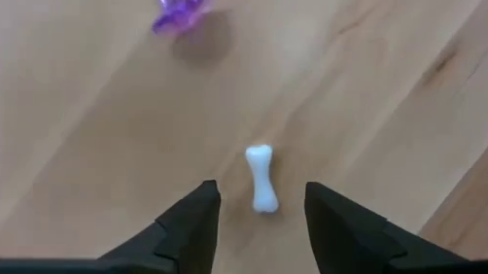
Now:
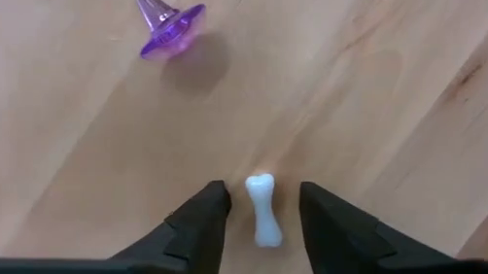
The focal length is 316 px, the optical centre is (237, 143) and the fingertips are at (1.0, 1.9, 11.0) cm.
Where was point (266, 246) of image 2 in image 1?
[263, 211]
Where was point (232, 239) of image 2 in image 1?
[232, 204]
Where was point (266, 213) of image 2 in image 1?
[263, 181]
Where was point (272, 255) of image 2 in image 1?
[269, 220]
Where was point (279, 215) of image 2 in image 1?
[274, 184]
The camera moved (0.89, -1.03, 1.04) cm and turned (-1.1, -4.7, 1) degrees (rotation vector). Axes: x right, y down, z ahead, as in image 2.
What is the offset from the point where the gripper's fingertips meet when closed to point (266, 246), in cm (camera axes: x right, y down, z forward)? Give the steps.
Match in image 1: (263, 211)
Lens distortion: small
With the camera's turn undone = (263, 211) rotated by (1.1, 4.7, -1) degrees = (290, 205)
Shift in y = 205 − 246 = -41 px
Pixels from centre = 205 − 143 = 62 px
Depth = (focal length × move down − pixels from centre × move ahead) / shift = (316 × (-1.03) − 62 × 1.04) / (-41) = (-325.48 − 64.48) / (-41) = -389.96 / (-41) = 9.5 cm
Right of the camera = (x − centre x) × depth / focal length = (266 − 237) × 9.5 / 316 = 0.9 cm
Down from the camera = (y − centre y) × depth / focal length = (246 − 143) × 9.5 / 316 = 3.1 cm
Offset = (right, down, depth) − fingertips = (0.9, 3.1, 9.5) − (1.0, 1.9, 11.0) = (-0.1, 1.2, -1.5) cm
Between the fingers? yes
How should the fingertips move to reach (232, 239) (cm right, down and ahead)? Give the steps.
Match in image 1: (232, 204)
Lens distortion: small
With the camera's turn undone = (232, 204) rotated by (1.1, 4.7, -1) degrees = (259, 198)
Shift in y = 198 − 239 = -41 px
Pixels from centre = 198 − 143 = 55 px
Depth = (focal length × move down − pixels from centre × move ahead) / shift = (316 × (-1.03) − 55 × 1.04) / (-41) = (-325.48 − 57.2) / (-41) = -382.68 / (-41) = 9.3 cm
Right of the camera = (x − centre x) × depth / focal length = (232 − 237) × 9.3 / 316 = -0.1 cm
Down from the camera = (y − centre y) × depth / focal length = (239 − 143) × 9.3 / 316 = 2.8 cm
Offset = (right, down, depth) − fingertips = (-0.1, 2.8, 9.3) − (1.0, 1.9, 11.0) = (-1.1, 0.9, -1.7) cm
Between the fingers? yes
